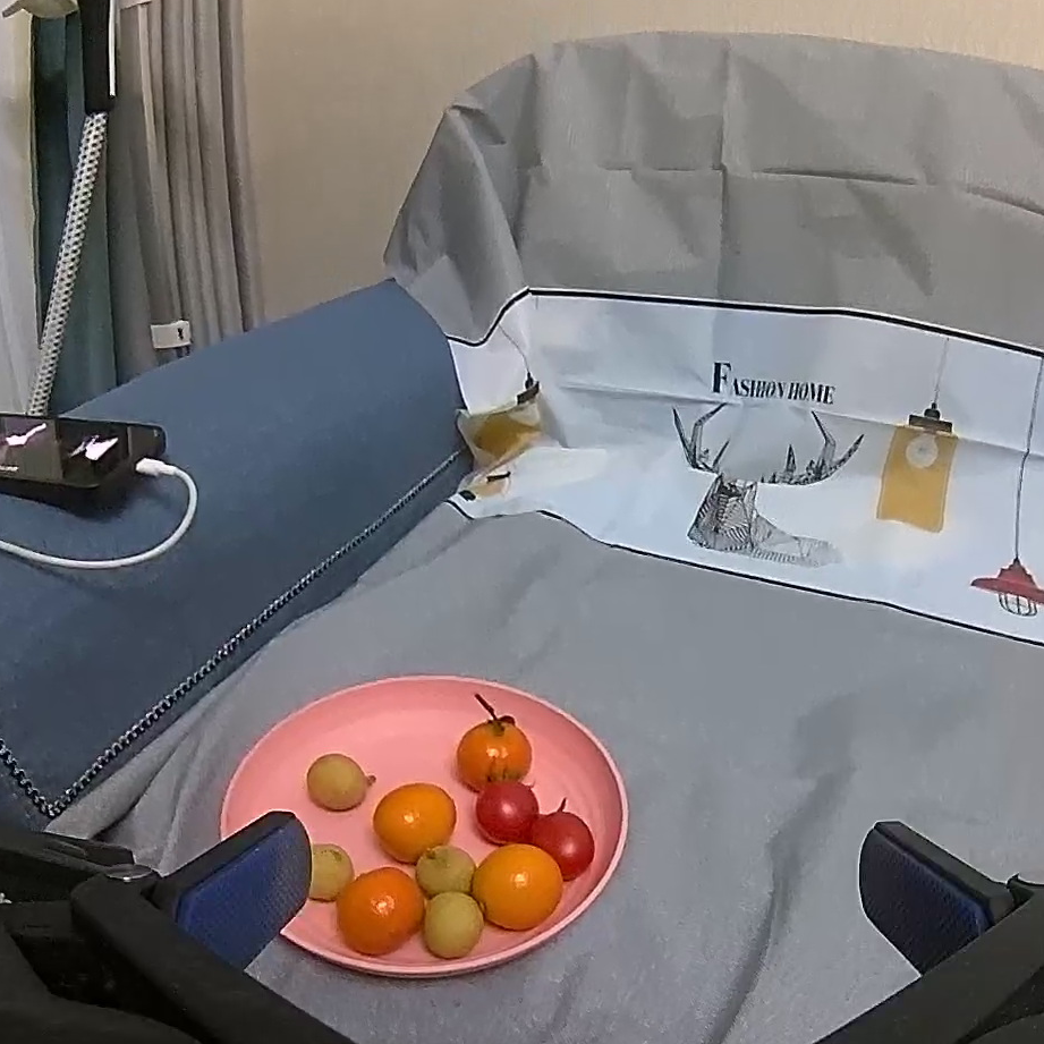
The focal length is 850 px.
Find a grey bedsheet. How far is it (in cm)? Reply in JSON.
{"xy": [767, 722], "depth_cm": 49.8}
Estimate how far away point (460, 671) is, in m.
0.522
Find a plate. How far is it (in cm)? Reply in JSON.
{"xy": [397, 727], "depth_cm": 46.6}
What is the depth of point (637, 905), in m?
0.381
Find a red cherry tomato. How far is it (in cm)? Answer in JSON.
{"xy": [560, 829], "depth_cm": 38.6}
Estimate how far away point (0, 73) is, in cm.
71.9
